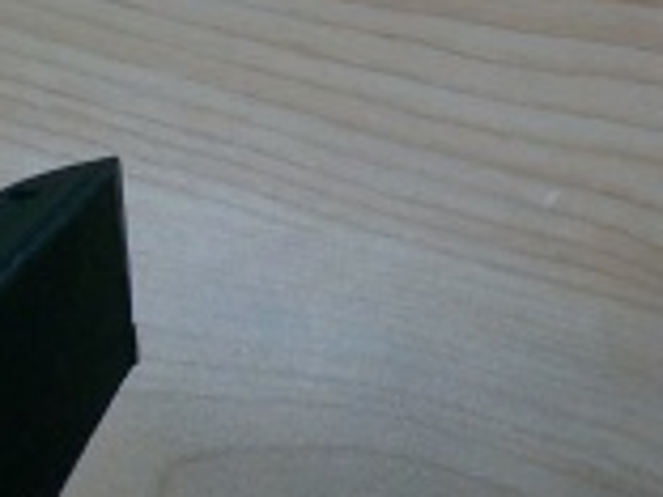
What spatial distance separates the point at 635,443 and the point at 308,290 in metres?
0.053

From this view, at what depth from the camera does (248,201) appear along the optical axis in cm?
15.7

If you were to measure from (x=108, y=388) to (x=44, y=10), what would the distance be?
0.122 m

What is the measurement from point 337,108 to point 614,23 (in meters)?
0.056

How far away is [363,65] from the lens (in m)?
0.173

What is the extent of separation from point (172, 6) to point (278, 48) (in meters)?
0.028

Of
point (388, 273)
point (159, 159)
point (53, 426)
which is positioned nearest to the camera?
point (53, 426)

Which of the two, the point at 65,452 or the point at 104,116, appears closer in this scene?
the point at 65,452

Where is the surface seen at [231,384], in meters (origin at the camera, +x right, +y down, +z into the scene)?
(-0.014, 0.019, 0.137)

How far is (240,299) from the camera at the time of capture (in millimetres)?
146

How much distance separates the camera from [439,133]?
6.31 inches

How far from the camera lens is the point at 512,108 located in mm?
161

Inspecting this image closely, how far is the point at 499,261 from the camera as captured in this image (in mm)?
143

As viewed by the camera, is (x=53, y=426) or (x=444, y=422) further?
(x=444, y=422)

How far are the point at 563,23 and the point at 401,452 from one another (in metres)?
0.091

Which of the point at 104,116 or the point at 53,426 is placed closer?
the point at 53,426

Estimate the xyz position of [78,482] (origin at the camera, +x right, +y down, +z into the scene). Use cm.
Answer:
(-3.4, 3.1, 13.2)

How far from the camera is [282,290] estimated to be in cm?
14.6

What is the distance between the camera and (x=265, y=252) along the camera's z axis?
0.493 feet

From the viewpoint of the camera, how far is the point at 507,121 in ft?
0.524

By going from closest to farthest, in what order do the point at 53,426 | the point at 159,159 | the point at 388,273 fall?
the point at 53,426 → the point at 388,273 → the point at 159,159

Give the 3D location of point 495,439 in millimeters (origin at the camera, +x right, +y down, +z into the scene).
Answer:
(22, 26, 127)
